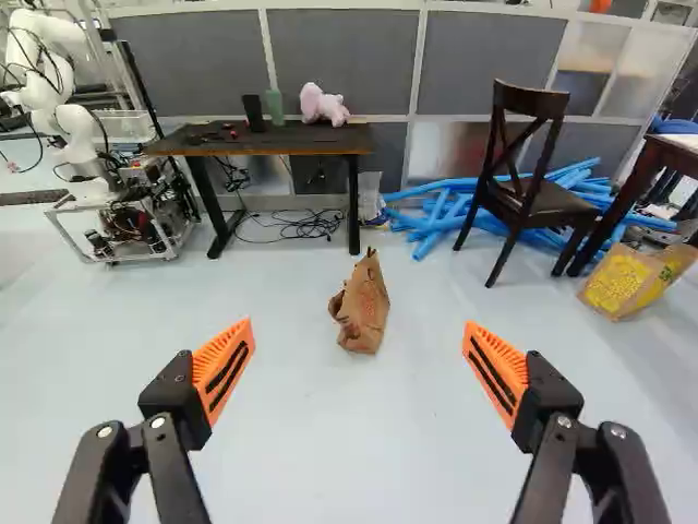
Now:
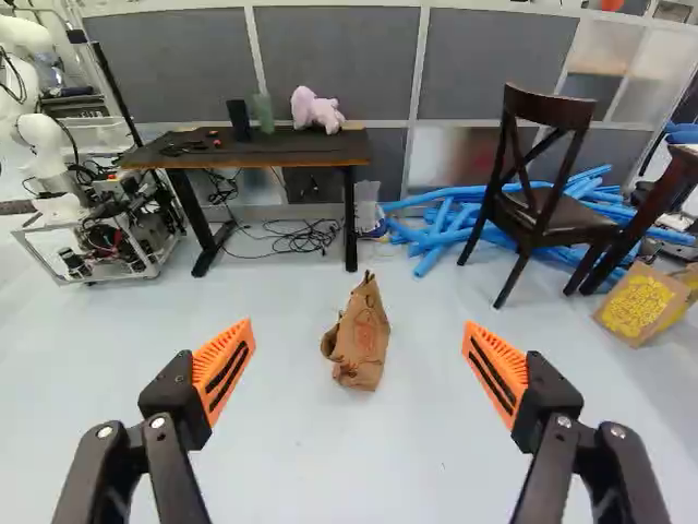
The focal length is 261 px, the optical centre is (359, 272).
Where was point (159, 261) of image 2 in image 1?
[177, 244]
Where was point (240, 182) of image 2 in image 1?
[251, 173]
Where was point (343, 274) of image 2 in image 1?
[346, 256]
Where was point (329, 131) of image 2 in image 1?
[335, 124]
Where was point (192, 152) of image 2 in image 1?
[210, 141]
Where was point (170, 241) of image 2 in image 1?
[187, 227]
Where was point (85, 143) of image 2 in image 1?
[112, 133]
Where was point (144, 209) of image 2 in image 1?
[163, 196]
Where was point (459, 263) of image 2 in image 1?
[455, 249]
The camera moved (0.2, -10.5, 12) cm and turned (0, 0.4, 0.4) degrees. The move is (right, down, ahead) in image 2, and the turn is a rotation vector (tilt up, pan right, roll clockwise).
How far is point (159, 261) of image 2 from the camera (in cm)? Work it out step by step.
In image 1: (177, 244)
Lens distortion: small
Without the rotation = (177, 244) rotated by (0, -0.4, -0.4) degrees = (174, 245)
Disparity in y = 245 - 261 = -16 px
Pixels from centre = 245 - 272 = -27 px
Depth = (focal length * move down - pixels from centre * move ahead) / disparity = (261 * (-10.5) - (-27) * 12) / (-16) = (-2740.5 - (-324)) / (-16) = -2416.5 / (-16) = 151.0 cm
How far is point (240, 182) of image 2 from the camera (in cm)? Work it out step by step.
In image 1: (251, 173)
Lens distortion: small
Without the rotation = (251, 173) rotated by (0, -0.4, -0.4) degrees = (248, 173)
Disparity in y = 173 - 182 = -9 px, too small to triangulate
Depth by eye: about 181.8 cm
